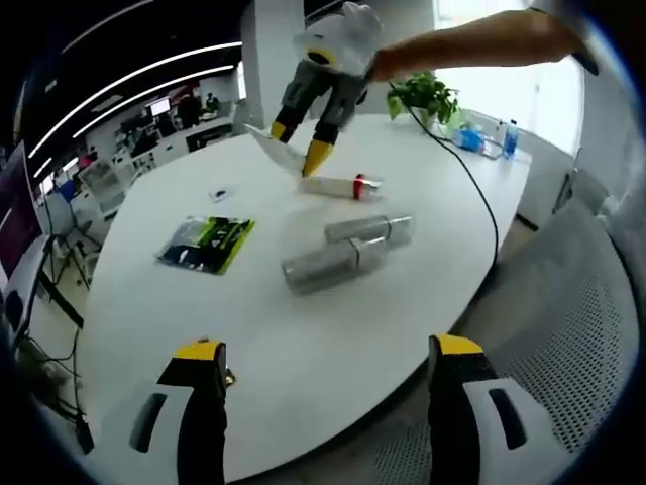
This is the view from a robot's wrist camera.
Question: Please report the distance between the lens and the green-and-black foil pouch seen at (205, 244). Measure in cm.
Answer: Approximately 29.1 cm.

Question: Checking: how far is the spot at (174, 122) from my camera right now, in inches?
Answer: That's 110.7 in.

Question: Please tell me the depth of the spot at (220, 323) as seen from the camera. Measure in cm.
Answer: 19.6 cm.

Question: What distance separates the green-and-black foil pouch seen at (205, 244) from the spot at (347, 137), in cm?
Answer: Approximately 65.3 cm.

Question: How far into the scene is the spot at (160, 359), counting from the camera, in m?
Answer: Roughly 0.154 m from the viewpoint.

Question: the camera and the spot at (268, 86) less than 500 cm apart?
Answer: Yes

